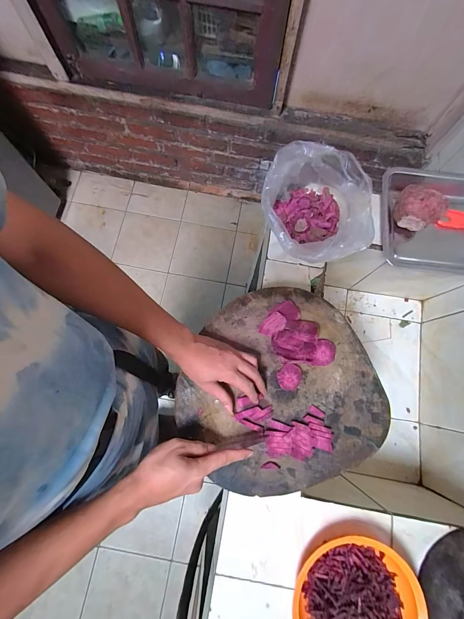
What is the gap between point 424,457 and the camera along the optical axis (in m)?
0.773

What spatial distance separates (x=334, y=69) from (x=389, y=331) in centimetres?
90.8

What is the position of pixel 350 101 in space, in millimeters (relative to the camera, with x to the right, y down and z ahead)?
(430, -755, 1039)

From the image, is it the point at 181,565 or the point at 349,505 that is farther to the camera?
the point at 181,565

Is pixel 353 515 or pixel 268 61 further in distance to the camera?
pixel 268 61

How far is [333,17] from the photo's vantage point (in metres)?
0.874

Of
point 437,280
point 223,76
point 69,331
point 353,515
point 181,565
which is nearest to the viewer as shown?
point 69,331

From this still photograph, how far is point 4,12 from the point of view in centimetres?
90.3

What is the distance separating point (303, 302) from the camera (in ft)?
1.807

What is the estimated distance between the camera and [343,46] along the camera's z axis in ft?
3.043

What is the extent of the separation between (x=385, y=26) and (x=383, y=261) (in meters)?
0.754

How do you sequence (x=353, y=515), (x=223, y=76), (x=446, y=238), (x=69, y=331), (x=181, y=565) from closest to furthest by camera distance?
(x=69, y=331) < (x=353, y=515) < (x=446, y=238) < (x=223, y=76) < (x=181, y=565)

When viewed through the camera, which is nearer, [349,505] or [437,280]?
[349,505]

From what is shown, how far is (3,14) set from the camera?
0.908 m

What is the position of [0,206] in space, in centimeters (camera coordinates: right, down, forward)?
(-21.8, -9.7, 27.0)

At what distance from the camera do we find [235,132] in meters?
1.144

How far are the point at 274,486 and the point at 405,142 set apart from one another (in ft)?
4.134

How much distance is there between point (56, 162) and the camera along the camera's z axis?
4.836 ft

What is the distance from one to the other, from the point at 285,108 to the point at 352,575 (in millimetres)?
1337

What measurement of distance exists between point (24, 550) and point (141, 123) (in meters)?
1.362

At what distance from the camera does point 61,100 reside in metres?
1.147

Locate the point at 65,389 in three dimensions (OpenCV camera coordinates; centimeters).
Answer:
(-16.8, 8.1, 28.9)

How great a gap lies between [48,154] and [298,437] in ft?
5.651
